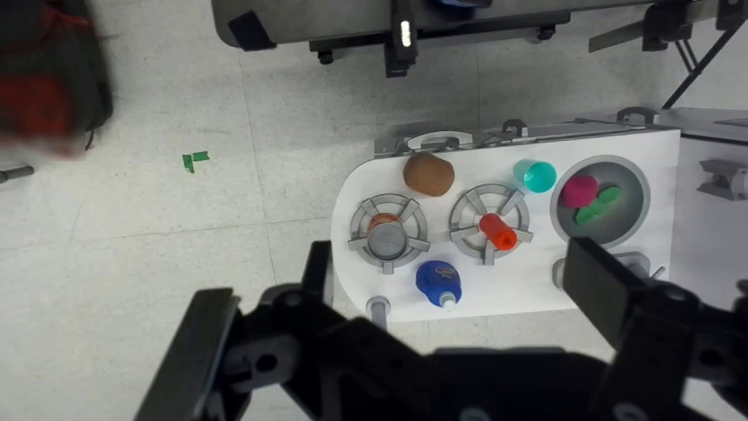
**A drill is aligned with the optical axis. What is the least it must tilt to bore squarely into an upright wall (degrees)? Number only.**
75

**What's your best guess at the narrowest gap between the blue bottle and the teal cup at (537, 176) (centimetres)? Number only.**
17.5

